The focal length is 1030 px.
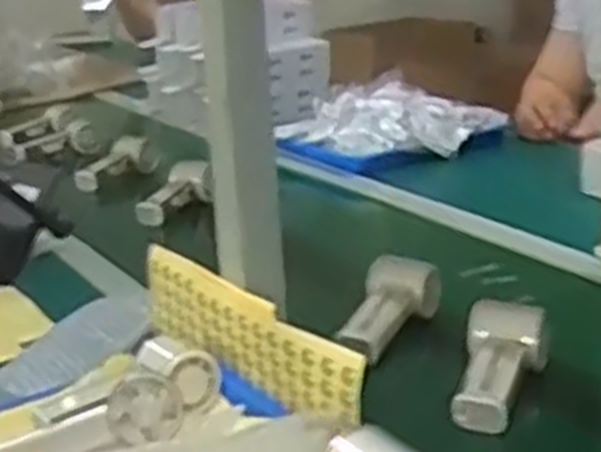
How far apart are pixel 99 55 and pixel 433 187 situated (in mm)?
1241

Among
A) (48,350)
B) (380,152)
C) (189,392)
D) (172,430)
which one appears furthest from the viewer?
(380,152)

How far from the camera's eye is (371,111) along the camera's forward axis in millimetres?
1638

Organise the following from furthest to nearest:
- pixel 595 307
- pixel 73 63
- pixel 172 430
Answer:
pixel 73 63, pixel 595 307, pixel 172 430

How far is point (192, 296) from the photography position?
92.3 centimetres

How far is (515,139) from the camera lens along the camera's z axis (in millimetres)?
1686

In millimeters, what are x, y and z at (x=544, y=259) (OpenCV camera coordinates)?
(264, 34, 1175)

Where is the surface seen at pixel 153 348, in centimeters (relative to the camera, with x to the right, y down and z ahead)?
(-12.7, 10.6, 90.3)

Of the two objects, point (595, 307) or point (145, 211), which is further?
point (145, 211)

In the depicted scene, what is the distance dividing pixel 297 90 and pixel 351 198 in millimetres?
390

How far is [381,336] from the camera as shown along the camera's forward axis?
99.0cm

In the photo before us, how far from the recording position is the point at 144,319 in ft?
3.344

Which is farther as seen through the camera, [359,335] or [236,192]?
[359,335]

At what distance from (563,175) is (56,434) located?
3.668ft

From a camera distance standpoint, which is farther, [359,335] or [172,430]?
[359,335]

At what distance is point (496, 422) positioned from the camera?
0.845m

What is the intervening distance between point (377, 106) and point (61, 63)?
1015 millimetres

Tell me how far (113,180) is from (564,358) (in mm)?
741

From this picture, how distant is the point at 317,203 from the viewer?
160.1cm

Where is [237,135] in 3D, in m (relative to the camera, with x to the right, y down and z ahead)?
(-0.050, -0.072, 0.827)

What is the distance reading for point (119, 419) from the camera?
77.6 centimetres

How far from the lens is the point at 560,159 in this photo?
5.557 feet

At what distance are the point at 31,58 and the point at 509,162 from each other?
1182 millimetres
